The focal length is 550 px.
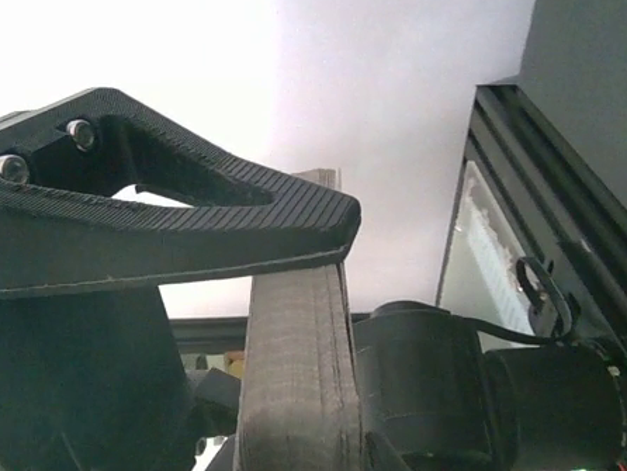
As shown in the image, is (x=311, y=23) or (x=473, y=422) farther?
(x=311, y=23)

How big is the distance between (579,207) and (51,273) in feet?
1.068

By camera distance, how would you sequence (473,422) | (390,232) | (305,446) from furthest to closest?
(390,232)
(473,422)
(305,446)

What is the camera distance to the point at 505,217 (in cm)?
44.5

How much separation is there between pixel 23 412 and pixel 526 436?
218 millimetres

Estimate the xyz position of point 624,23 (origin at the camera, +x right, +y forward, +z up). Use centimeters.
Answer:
(15.8, 29.1, 10.7)

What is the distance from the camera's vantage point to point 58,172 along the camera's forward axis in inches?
4.41

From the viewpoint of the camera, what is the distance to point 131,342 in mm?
148

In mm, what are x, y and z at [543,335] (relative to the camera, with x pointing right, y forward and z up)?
(144, 347, -63)

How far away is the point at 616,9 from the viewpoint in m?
0.298

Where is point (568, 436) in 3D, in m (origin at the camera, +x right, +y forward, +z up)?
(0.119, 0.254, -0.094)

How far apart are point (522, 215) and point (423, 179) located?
0.176m

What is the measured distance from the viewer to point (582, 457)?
260 mm

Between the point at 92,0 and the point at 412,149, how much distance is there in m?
0.318

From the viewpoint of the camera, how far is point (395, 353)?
0.256 metres

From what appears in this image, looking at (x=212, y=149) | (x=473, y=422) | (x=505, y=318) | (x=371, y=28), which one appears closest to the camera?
(x=212, y=149)

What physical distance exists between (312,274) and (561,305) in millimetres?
272

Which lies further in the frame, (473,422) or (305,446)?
(473,422)

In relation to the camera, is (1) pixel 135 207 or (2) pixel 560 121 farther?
(2) pixel 560 121

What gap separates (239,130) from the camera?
0.540m

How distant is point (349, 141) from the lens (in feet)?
1.800

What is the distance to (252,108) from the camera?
1.723ft

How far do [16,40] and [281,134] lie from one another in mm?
250
